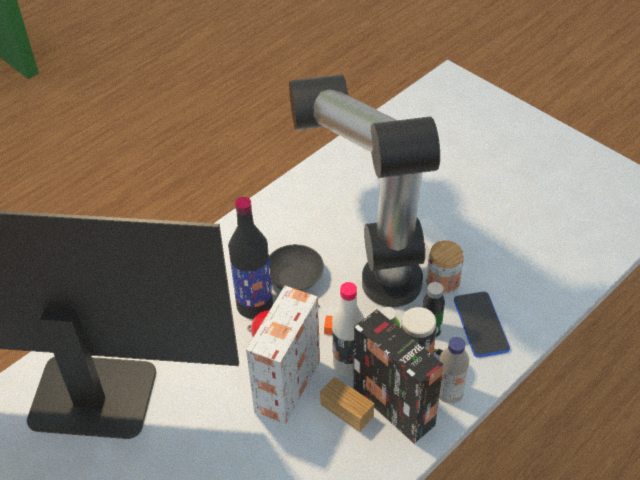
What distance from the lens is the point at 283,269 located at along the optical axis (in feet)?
6.659

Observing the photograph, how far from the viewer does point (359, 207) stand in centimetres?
215.3

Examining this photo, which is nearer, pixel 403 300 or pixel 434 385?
pixel 434 385

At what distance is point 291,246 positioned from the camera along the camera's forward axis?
2.029 metres

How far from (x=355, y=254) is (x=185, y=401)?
493 millimetres

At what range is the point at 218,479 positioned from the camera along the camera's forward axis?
171.0cm

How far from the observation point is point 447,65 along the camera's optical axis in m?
2.489

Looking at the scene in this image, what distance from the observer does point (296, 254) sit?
6.681 feet

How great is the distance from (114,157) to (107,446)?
1595 mm

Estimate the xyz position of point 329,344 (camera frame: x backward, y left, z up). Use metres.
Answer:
(-1.903, -0.019, -0.207)

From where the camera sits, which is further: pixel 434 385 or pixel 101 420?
pixel 101 420

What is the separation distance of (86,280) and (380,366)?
0.526m

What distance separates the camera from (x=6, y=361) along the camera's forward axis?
2.642 m

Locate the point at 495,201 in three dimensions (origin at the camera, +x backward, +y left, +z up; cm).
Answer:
(-215.8, -39.5, 8.7)

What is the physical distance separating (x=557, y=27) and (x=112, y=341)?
8.243 ft

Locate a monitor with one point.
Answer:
(110, 311)

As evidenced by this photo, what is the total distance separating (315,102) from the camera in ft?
5.952

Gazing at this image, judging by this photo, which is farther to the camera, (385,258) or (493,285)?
(493,285)
